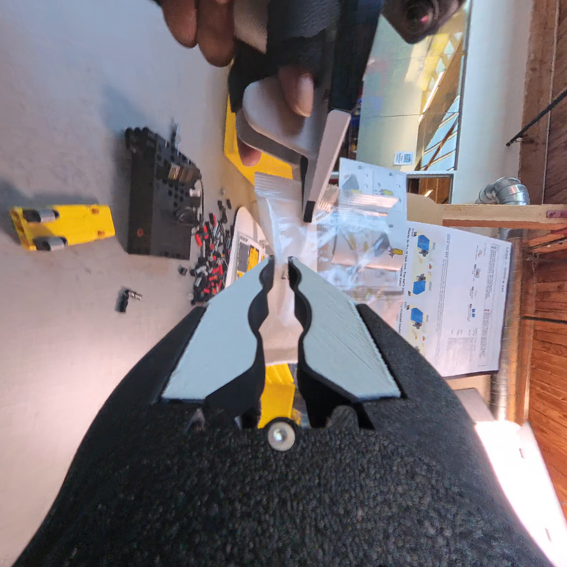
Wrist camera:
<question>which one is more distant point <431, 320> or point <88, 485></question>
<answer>Checking point <431, 320> against point <88, 485>, the farther from the camera turns out to be point <431, 320>.</answer>
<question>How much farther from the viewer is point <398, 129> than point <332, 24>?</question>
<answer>The front-to-back separation from point <332, 24> back to point <398, 129> is 383.9 cm.</answer>
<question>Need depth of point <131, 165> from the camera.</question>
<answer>Point <131, 165> appears at a camera distance of 20.8 cm.</answer>
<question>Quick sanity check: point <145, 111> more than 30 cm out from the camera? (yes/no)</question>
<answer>No.</answer>
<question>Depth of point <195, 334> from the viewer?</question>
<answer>In camera coordinates, point <195, 334> has a depth of 8.2 cm.</answer>
